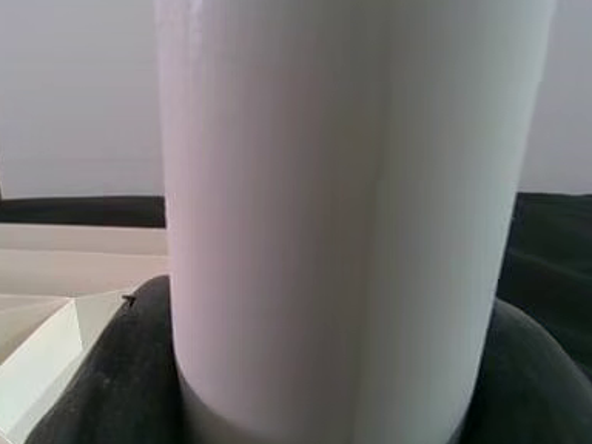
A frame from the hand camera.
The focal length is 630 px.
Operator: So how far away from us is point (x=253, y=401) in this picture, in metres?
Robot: Roughly 0.060 m.
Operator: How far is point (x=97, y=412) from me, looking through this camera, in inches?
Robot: Roughly 2.3 in.
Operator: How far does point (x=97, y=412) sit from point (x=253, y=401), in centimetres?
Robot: Roughly 1.5 cm.
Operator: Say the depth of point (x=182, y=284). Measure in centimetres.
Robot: Roughly 6.3 cm.
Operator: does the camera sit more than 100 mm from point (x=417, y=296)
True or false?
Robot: False.
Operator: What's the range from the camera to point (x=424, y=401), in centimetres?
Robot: Roughly 6.1 cm.
